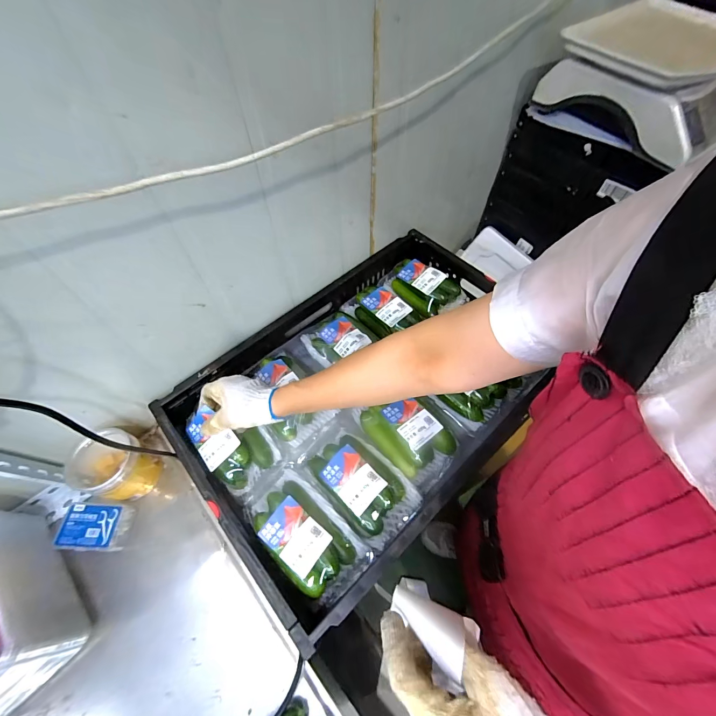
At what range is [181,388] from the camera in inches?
20.67

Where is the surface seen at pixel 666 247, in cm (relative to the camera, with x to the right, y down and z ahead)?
(18.0, -6.5, 19.5)

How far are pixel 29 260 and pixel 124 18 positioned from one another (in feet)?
0.721

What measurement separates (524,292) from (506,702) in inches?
11.52

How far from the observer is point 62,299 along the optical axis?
1.153ft

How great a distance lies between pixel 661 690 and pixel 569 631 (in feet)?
0.272

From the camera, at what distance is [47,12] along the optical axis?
234 mm

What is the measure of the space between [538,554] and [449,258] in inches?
20.63

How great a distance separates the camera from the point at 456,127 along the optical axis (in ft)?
1.977

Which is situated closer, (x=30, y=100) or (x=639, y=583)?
(x=639, y=583)

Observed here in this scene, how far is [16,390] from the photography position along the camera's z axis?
0.376 m

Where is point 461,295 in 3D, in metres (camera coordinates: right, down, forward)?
(0.206, -0.124, 0.665)

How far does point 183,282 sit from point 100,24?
0.237m

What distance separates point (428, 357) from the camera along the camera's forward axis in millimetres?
360

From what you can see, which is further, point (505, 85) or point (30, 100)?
point (505, 85)

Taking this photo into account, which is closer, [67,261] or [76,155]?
[76,155]

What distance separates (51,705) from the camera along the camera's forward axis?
1.299 ft

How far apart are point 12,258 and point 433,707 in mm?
495

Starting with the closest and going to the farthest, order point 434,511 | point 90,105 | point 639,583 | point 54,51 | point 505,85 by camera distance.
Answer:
point 639,583
point 54,51
point 90,105
point 434,511
point 505,85

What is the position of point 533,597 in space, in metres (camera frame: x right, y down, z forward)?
(0.165, 0.226, 0.314)

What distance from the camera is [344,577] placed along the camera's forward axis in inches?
17.89

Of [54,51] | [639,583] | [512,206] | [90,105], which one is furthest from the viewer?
[512,206]

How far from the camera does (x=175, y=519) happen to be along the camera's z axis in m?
0.491
